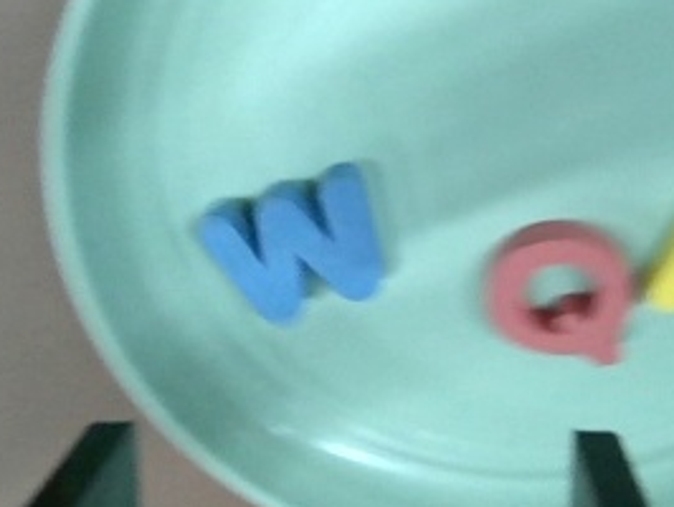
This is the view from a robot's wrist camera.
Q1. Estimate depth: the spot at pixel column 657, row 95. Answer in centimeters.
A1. 19.7 centimeters

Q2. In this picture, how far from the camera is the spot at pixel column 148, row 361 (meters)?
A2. 0.229 meters

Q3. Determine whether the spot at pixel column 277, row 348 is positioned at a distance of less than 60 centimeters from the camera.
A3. yes

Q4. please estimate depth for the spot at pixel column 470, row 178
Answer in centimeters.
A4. 21.3 centimeters

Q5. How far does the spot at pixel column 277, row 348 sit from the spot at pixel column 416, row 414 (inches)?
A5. 1.5 inches

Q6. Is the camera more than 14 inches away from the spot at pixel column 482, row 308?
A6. no

